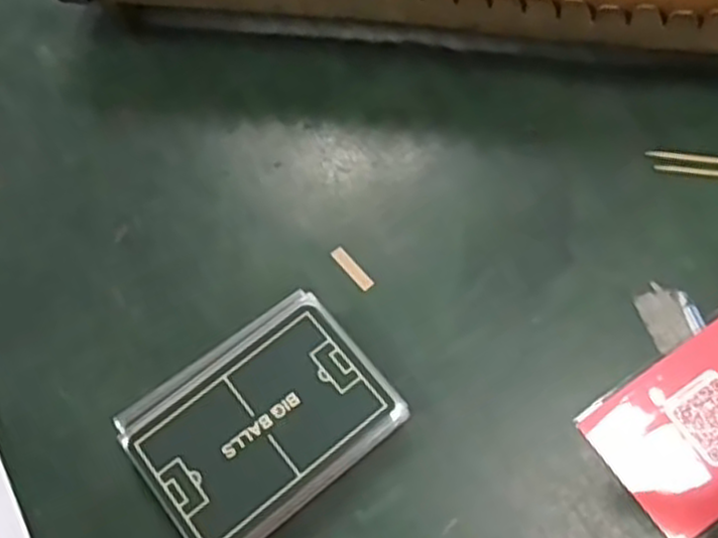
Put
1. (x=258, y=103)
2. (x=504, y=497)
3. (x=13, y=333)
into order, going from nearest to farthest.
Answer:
1. (x=504, y=497)
2. (x=13, y=333)
3. (x=258, y=103)

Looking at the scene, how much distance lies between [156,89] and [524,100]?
17.0 centimetres

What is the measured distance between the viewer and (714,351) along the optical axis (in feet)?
0.982

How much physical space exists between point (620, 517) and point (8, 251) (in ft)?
0.869

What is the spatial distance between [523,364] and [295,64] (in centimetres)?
17.5

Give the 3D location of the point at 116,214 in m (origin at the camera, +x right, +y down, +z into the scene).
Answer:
(-0.105, -0.024, 0.335)

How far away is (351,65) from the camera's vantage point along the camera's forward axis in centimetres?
36.4

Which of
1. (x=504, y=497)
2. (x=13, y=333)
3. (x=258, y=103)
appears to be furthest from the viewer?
(x=258, y=103)

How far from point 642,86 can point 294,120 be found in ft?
0.520

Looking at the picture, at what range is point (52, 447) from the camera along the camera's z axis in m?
0.292

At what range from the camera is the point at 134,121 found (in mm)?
355

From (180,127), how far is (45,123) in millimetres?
62

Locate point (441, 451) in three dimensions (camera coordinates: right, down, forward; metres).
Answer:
(0.030, 0.068, 0.289)

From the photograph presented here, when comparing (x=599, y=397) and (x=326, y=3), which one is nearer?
(x=599, y=397)

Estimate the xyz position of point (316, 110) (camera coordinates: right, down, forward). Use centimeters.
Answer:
(-2.0, -7.2, 35.5)

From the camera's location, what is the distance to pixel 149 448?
277mm

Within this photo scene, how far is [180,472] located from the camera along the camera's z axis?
0.273 m

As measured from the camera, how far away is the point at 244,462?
274 mm

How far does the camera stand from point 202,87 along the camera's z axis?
0.364 meters

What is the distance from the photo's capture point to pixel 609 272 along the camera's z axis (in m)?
0.318

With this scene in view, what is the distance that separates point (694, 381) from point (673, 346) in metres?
0.017

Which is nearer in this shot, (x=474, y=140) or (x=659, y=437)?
(x=659, y=437)

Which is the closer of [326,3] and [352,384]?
[352,384]
